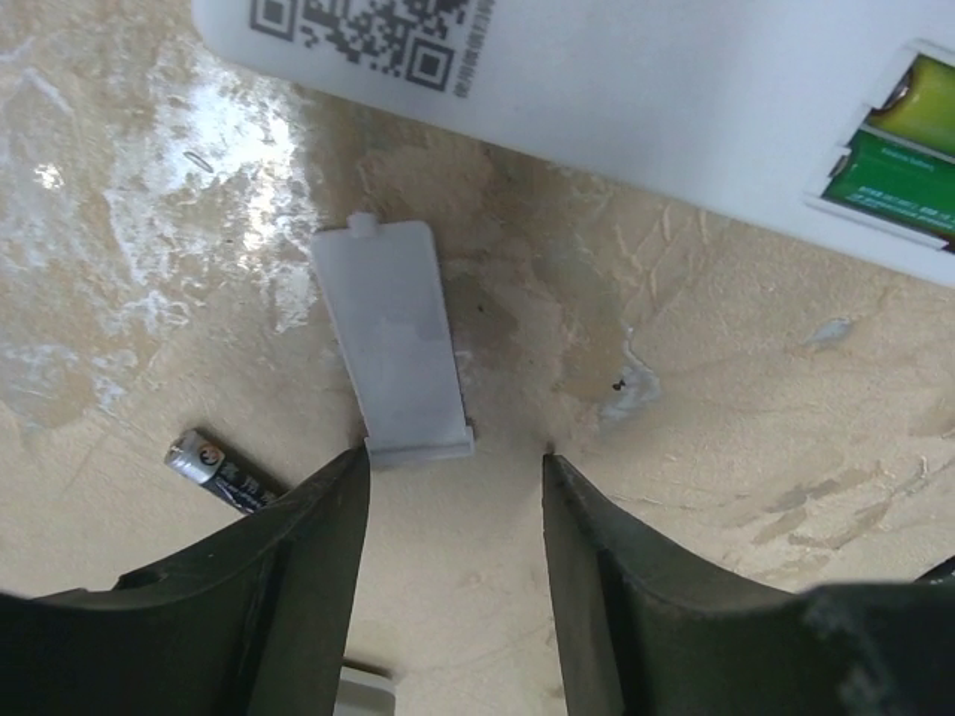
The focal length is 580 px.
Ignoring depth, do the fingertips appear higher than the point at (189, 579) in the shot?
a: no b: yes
b: yes
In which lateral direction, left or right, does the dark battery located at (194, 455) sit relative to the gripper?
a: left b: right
a: left
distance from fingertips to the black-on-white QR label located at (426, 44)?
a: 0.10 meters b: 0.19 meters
a: 0.10 meters
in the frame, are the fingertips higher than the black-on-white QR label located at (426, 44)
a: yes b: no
b: no
